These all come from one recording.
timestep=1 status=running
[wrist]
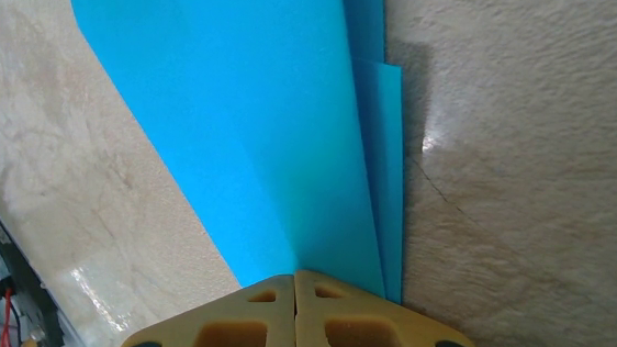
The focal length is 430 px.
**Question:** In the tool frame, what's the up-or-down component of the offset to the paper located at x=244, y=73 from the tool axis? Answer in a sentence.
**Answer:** The paper located at x=244, y=73 is 0.05 m up.

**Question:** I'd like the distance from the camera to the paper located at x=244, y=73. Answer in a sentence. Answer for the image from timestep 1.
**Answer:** It's 0.08 m away.

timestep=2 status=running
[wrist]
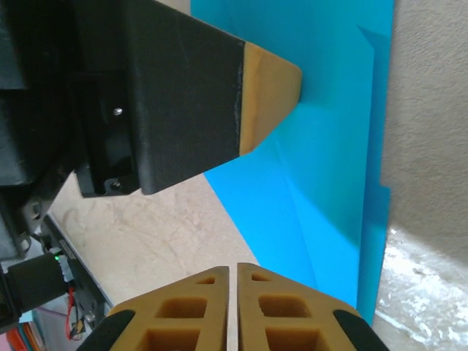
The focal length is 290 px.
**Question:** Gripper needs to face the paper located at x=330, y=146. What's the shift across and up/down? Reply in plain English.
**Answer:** 0.04 m to the right and 0.03 m up to line up with the paper located at x=330, y=146.

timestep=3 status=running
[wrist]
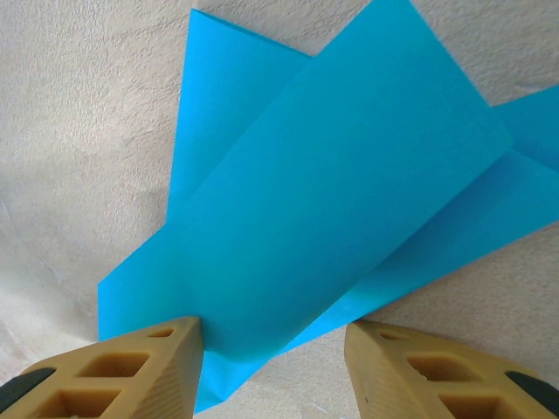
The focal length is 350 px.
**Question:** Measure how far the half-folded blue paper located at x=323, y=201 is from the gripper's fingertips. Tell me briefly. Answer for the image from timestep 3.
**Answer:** Close to 0.05 m.

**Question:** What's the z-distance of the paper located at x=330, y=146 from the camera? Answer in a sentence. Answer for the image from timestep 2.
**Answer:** The camera is 0.11 m from the paper located at x=330, y=146.

